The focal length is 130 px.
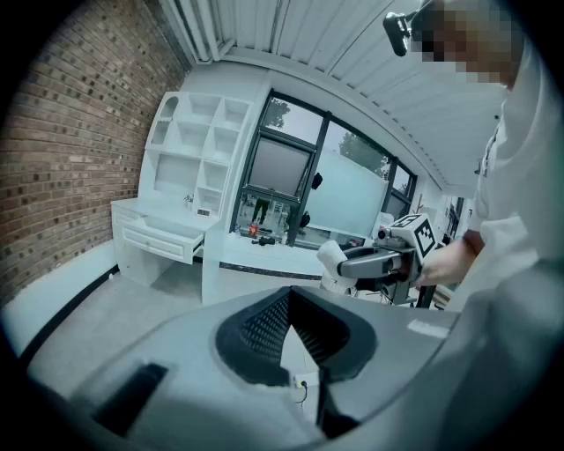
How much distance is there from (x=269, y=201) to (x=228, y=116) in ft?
3.944

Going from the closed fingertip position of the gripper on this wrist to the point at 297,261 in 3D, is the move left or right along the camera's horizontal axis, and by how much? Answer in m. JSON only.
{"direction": "right", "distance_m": 0.164}

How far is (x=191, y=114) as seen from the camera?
1.041 meters

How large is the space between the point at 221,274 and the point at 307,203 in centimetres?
156.6

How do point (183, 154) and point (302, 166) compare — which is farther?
point (302, 166)

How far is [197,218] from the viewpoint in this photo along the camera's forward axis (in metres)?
0.992

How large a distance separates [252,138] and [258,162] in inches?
13.23

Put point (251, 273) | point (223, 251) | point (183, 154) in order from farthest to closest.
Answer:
point (251, 273) → point (223, 251) → point (183, 154)

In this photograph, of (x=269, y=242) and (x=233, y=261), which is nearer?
(x=233, y=261)

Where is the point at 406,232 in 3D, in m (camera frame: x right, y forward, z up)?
(0.203, 0.176, -0.015)

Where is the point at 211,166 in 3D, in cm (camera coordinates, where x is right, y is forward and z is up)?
(-78.8, 124.6, 61.8)

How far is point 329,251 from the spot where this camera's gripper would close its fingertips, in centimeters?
11.2

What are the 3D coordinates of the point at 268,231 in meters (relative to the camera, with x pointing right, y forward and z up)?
(-0.259, 2.048, -0.116)

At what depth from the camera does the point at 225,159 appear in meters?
1.277

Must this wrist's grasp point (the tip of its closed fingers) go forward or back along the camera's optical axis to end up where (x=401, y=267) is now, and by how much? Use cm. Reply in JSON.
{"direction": "forward", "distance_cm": 6.5}

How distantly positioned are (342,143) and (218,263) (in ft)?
8.234

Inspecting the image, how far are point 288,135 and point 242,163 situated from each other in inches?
29.97

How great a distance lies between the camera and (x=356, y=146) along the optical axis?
6.317 ft

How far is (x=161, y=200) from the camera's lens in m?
1.152

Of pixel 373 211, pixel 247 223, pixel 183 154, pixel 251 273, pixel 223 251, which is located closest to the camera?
pixel 183 154

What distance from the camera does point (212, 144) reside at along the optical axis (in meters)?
1.112

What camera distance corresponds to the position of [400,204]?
2.355m

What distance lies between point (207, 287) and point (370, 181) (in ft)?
9.340

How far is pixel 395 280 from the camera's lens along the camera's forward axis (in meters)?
0.188

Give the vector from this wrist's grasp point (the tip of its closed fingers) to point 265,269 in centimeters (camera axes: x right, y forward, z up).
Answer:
(-27.2, 164.0, -58.0)

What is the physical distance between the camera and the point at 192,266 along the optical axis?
56.33 inches

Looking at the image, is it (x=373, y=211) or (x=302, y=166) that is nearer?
(x=302, y=166)
